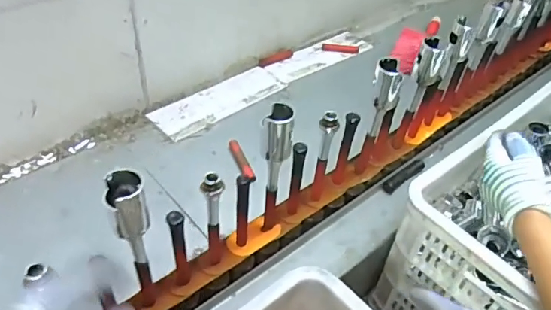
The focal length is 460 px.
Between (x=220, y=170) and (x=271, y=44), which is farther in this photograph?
(x=271, y=44)

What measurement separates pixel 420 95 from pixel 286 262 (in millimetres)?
363

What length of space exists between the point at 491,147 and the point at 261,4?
56.2cm

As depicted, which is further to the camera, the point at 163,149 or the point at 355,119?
the point at 163,149

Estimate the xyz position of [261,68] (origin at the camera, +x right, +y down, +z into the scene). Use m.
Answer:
(-0.031, -0.196, 1.058)

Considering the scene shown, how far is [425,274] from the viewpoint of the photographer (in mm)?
688

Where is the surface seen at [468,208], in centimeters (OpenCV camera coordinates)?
(31.6, 8.7, 75.0)

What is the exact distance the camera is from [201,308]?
639mm

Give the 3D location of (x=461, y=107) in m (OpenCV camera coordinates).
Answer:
(0.395, -0.100, 0.980)

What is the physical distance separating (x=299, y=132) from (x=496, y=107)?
1.549 feet

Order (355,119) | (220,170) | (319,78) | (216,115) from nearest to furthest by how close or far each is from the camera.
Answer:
(355,119) → (220,170) → (216,115) → (319,78)

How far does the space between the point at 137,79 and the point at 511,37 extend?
2.508ft

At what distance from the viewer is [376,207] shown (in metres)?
0.794

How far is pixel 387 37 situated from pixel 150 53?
64.0 centimetres

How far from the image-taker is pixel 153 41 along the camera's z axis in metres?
0.847

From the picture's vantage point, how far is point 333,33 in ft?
3.907

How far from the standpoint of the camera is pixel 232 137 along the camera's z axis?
2.873 feet

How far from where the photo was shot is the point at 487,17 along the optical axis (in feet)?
2.778

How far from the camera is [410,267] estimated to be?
2.337 ft

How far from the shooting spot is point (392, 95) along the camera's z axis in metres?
0.681

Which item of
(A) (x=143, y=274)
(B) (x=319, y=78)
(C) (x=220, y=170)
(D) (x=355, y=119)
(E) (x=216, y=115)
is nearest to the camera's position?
(A) (x=143, y=274)

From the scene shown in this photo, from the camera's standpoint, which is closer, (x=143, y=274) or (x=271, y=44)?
(x=143, y=274)

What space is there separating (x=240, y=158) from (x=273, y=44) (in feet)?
1.173
